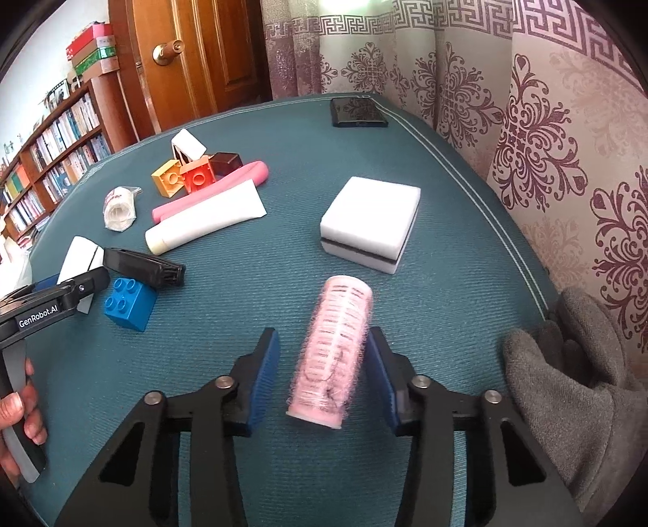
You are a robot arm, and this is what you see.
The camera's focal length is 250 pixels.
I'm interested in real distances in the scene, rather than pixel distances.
From the spot at pixel (420, 156), how far is the spot at pixel (142, 263)?
Approximately 28.3 centimeters.

From the spot at pixel (413, 104), how far is the spot at pixel (307, 273)?
Approximately 33.7 centimeters.

From the spot at pixel (438, 274), how far is the spot at pixel (335, 343)?
Approximately 8.7 centimeters.

Now determine: the spot at pixel (307, 273) or the spot at pixel (132, 203), which is farther from the camera?
It would be the spot at pixel (132, 203).

